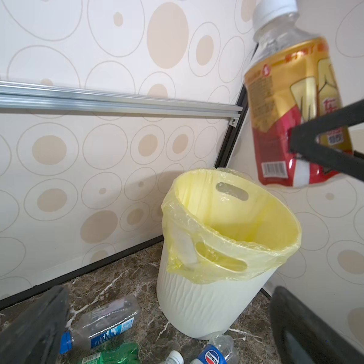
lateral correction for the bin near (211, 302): right
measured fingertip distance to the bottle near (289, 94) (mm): 144
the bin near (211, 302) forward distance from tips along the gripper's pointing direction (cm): 19.2
